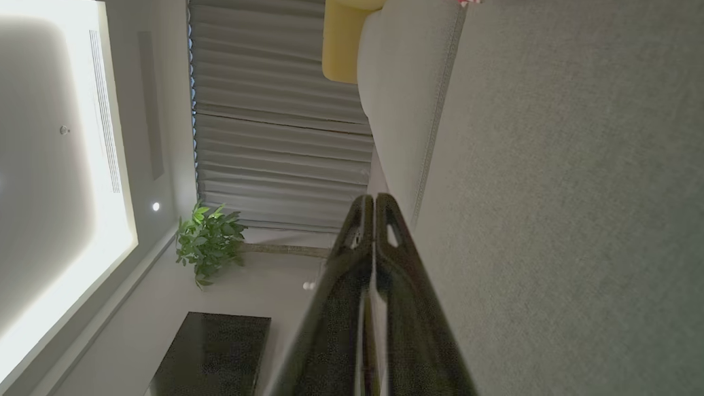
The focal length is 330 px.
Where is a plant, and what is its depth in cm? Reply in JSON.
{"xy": [209, 240], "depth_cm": 323.5}
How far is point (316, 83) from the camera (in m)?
3.649
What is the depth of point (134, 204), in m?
3.215
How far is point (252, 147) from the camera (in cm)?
385.7
